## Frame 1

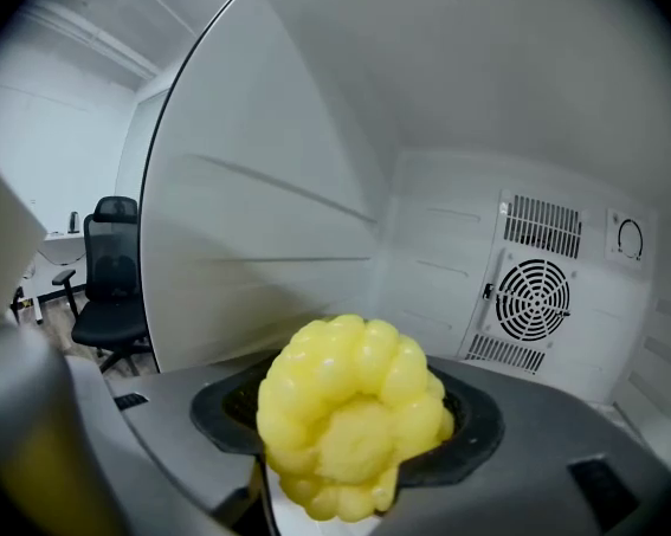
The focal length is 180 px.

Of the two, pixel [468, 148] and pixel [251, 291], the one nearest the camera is pixel [251, 291].
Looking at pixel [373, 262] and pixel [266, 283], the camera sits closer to pixel [266, 283].
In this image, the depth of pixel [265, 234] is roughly 8.6 cm.
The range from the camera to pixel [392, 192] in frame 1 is 18.3 cm.
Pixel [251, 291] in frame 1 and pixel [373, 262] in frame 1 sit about 14.3 cm from each other.
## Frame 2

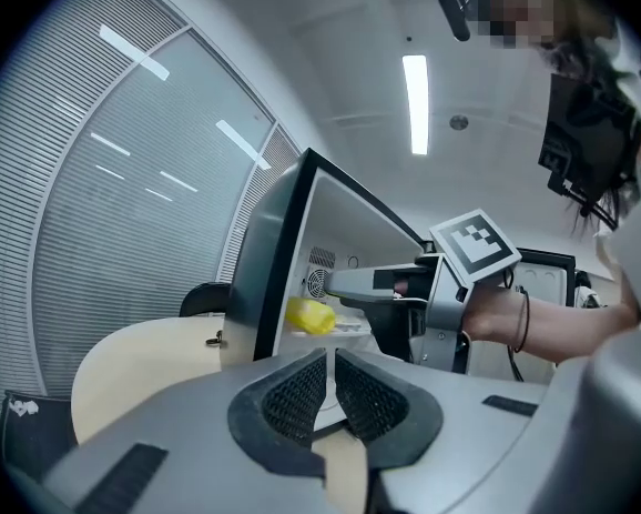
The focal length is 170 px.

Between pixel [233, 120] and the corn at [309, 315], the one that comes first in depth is the corn at [309, 315].
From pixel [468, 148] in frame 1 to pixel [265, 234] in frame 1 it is 19.2 cm.
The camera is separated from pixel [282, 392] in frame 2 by 6.2 cm.
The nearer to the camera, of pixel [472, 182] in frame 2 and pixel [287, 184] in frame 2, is pixel [287, 184] in frame 2.
